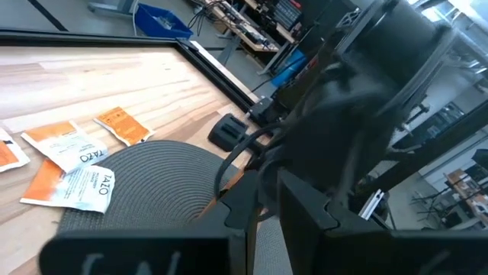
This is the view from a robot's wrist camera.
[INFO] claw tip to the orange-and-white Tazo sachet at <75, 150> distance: 31 cm
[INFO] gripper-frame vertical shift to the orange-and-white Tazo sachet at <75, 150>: 6 cm down
